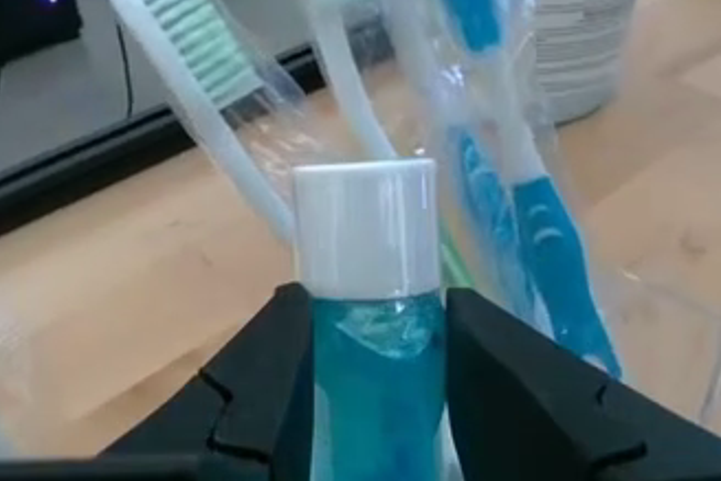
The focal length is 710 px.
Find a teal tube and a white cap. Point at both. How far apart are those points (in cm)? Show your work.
Teal tube: at (376, 381), depth ≈ 9.9 cm
White cap: at (368, 233), depth ≈ 10.1 cm
Gap across the image ≈ 2.0 cm
Depth gap = 10.1 − 9.9 = 0.2 cm
Distance = √(gap across the image² + depth gap²) = √(2.0² + 0.2²) = 2.0 cm
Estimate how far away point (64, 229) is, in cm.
32.0
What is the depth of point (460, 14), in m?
0.132
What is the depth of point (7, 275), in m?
0.299
